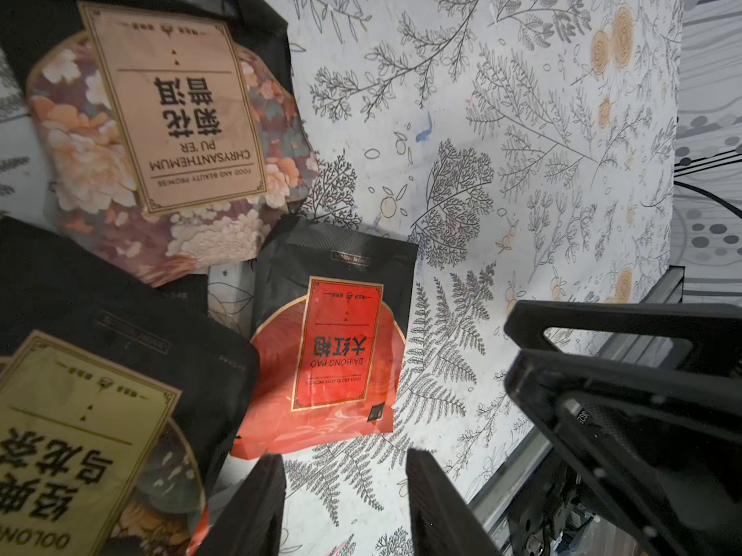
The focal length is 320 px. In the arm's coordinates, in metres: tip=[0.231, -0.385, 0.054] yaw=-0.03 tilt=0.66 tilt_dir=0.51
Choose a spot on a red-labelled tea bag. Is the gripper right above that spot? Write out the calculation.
Red-labelled tea bag: at (333, 363)
Where the gripper would land: (289, 411)
Offset right in the image ≈ 0.020 m
Offset up in the image ≈ 0.015 m
Image right, in the arm's axes = (cos(yaw), sin(yaw)) = (cos(-0.03), sin(-0.03)) = (1.000, -0.030)
Image up, in the arm's axes = (-sin(yaw), cos(yaw)) = (0.030, 1.000)
Move = offset right · image right + offset up · image up = 0.020 · (1.000, -0.030) + 0.015 · (0.030, 1.000) = (0.020, 0.014) m
Goal = tip + move = (0.231, -0.385) + (0.020, 0.014) = (0.251, -0.371) m
Distance to move = √(0.020² + 0.014²) = 0.024 m
Lined up (within 0.02 m)? 0.024 ≥ 0.02, so no
